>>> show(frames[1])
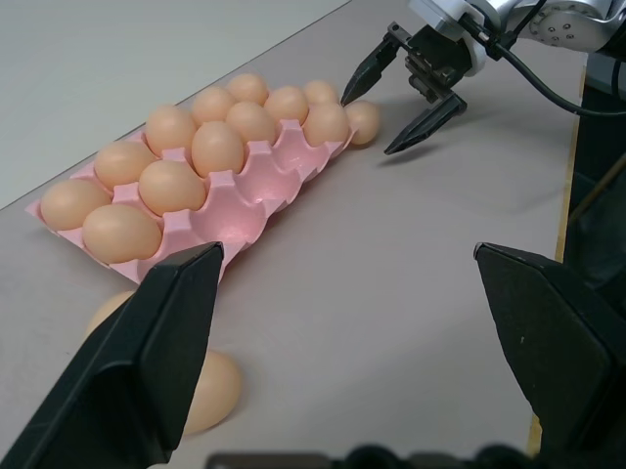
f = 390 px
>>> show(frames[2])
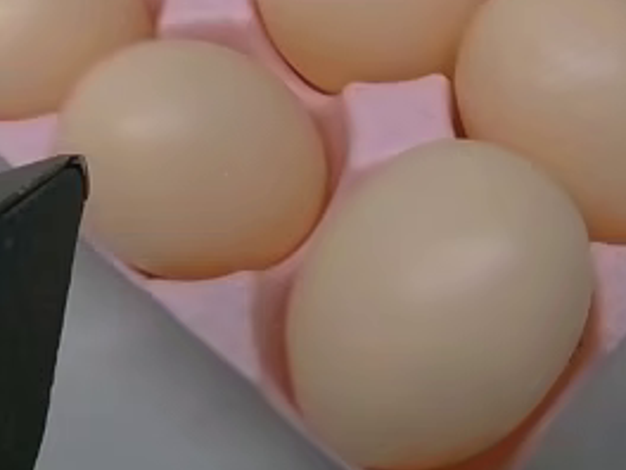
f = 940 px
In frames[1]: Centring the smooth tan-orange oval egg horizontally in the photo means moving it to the right.
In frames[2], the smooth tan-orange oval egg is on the right.
